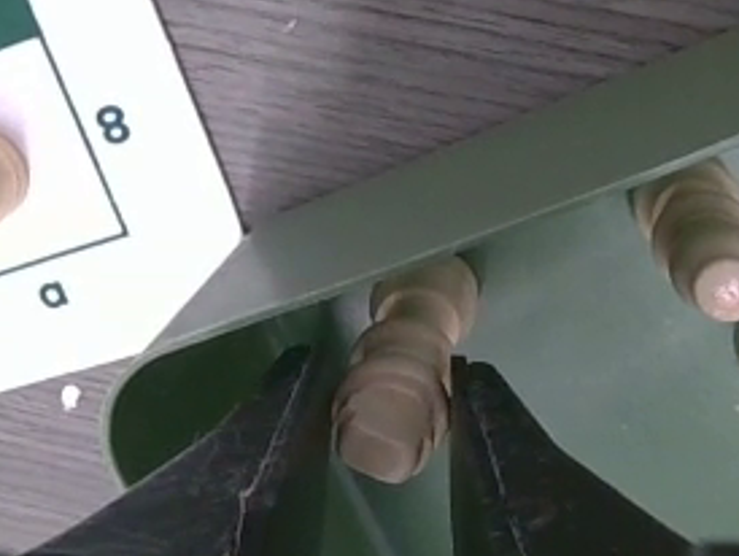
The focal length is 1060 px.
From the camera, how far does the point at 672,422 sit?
185 mm

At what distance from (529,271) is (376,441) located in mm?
56

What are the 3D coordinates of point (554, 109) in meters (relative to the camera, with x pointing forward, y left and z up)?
(0.163, -0.029, 0.026)

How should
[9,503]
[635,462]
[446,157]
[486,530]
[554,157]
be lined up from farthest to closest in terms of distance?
[9,503]
[635,462]
[446,157]
[554,157]
[486,530]

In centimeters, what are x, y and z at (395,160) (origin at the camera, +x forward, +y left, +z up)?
(17.7, -0.4, 2.0)

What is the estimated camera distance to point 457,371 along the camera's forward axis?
13.9 cm

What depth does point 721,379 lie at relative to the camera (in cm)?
18.1

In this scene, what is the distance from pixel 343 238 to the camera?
143mm

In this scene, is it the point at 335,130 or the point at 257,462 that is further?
the point at 335,130

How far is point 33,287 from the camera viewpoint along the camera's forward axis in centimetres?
19.4

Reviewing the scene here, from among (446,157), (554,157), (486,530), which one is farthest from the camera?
(446,157)

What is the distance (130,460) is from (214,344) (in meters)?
0.031

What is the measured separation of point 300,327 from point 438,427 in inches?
2.04

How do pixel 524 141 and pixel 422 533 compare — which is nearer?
pixel 524 141

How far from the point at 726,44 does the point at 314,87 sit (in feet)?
0.215

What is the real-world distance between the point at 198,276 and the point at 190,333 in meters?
0.061

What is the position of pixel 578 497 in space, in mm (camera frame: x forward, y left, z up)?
(92, -18, -19)

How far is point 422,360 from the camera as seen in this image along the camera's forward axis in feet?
0.477

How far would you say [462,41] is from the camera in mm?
168

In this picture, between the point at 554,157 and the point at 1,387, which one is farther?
the point at 1,387

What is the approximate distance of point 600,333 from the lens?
0.595 ft

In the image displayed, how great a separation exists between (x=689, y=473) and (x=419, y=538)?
0.051 m

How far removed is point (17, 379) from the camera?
0.663 ft
